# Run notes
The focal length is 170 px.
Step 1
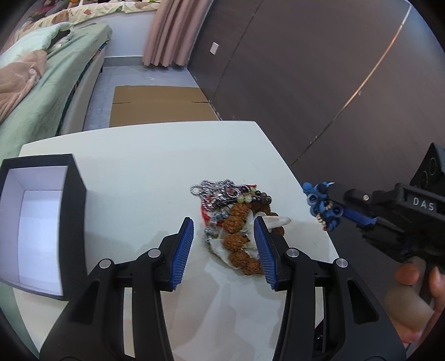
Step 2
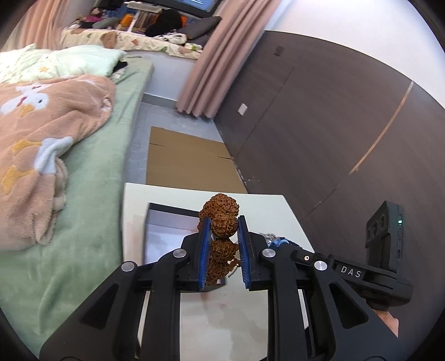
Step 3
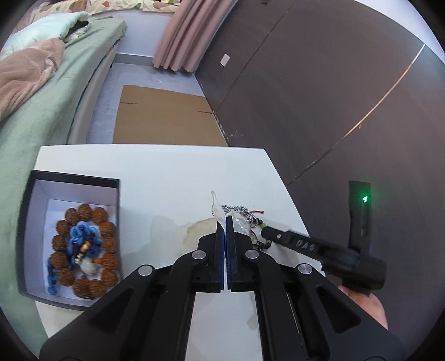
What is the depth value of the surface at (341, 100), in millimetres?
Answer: approximately 500 mm
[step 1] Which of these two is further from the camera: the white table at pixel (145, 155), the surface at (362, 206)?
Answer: the white table at pixel (145, 155)
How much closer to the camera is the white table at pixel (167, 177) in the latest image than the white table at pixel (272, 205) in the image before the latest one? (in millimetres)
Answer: 233 mm
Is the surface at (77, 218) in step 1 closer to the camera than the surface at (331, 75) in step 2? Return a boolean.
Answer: true
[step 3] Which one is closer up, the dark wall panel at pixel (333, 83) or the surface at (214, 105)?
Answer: the dark wall panel at pixel (333, 83)
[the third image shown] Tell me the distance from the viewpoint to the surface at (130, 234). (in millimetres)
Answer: approximately 166 mm
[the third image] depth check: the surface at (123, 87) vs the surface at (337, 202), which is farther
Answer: the surface at (123, 87)
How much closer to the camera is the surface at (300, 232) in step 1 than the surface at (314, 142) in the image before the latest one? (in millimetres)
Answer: 587 mm
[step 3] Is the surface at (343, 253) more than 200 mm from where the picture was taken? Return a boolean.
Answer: false
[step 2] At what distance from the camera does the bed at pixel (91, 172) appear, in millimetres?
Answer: approximately 266 mm
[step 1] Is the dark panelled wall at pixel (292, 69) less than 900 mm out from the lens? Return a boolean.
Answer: true
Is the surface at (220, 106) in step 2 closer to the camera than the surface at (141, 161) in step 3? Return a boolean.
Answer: false
